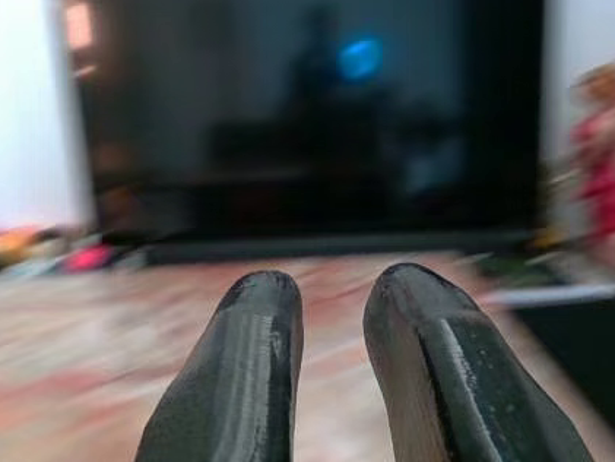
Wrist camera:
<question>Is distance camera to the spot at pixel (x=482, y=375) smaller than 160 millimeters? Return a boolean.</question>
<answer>true</answer>
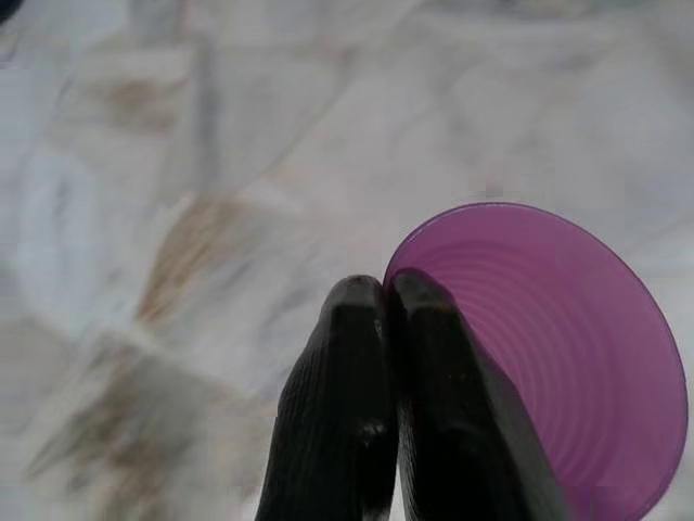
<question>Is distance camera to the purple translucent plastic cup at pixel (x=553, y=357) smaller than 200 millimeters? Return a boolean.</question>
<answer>true</answer>
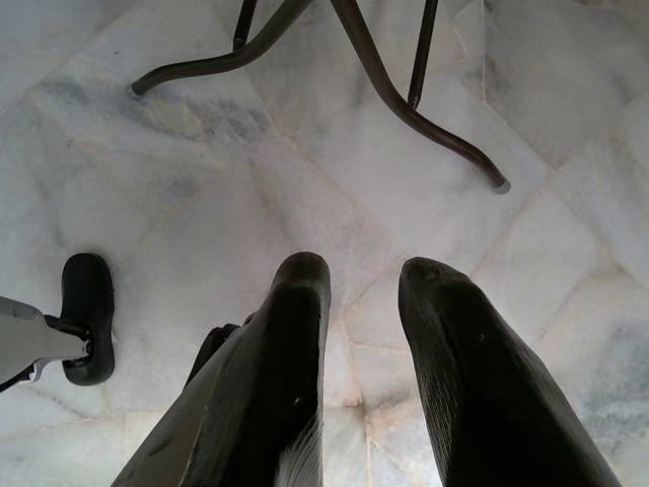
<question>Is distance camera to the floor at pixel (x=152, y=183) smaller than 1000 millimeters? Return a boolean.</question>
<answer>true</answer>
